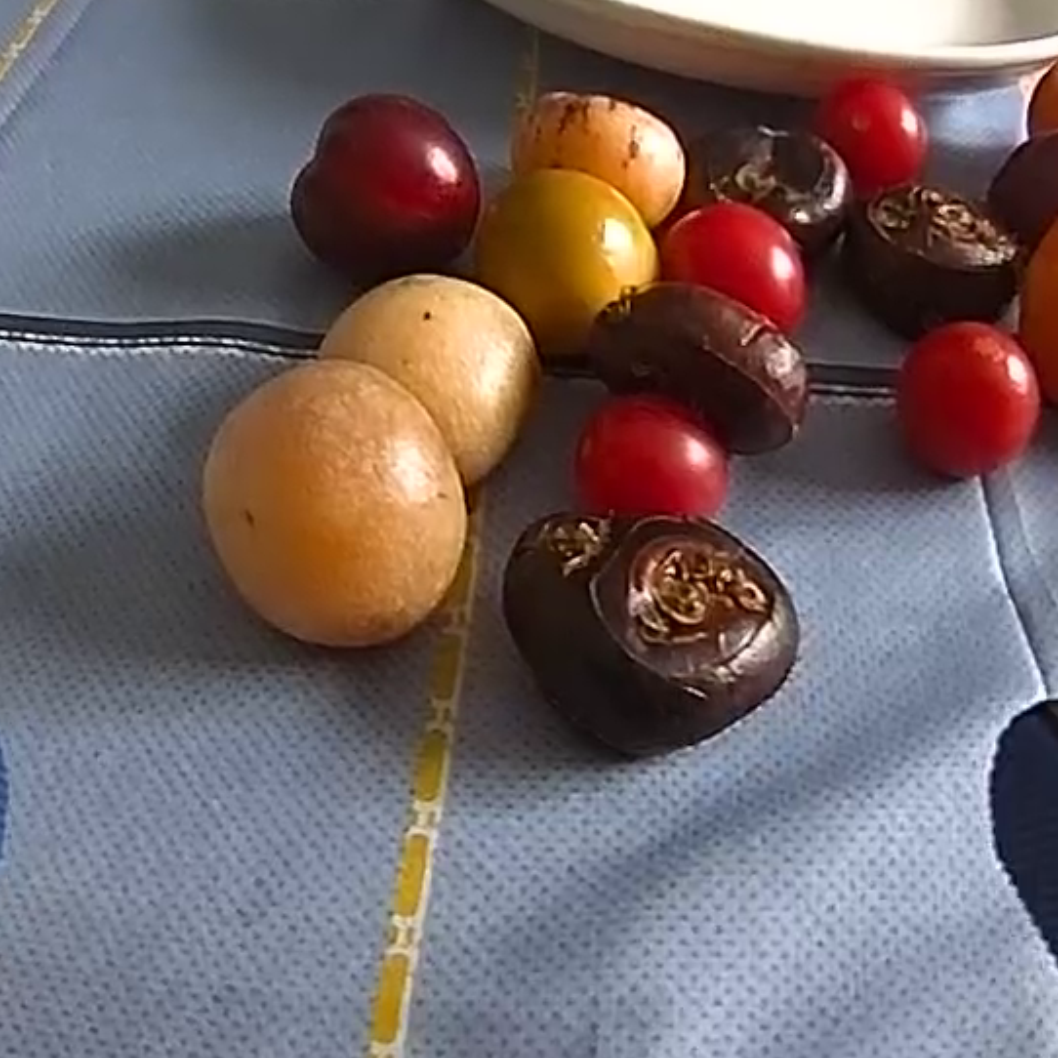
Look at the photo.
Of the right or left border of the picture, which does the tan round fruit at (332, 473) sit away from?
(A) right
(B) left
A
Which side of the tan round fruit at (332, 473), left or right, should a spoon go if it must sit between the tan round fruit at (332, 473) and the dark brown fruit at (658, 631) in the picture?
(A) right
(B) left
A
